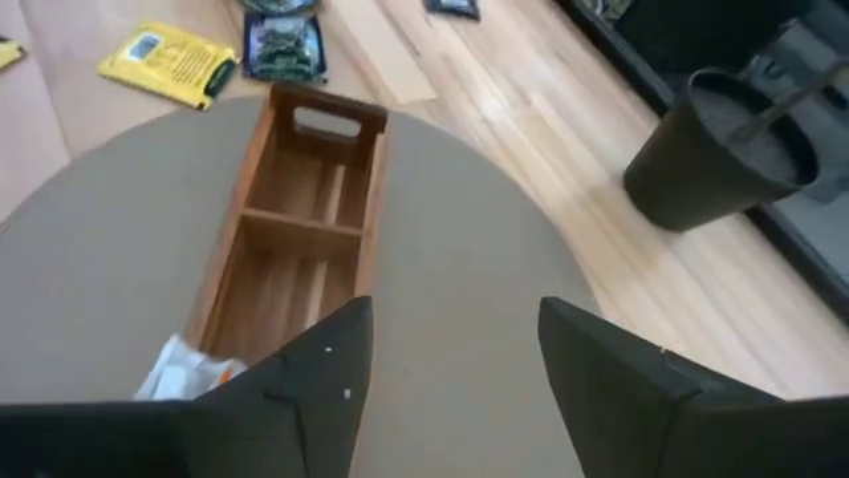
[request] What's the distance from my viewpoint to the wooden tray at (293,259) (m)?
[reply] 0.257 metres
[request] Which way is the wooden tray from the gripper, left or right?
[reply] left
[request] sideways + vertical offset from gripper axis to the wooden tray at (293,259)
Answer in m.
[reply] 0.087 metres to the left, 0.045 metres down
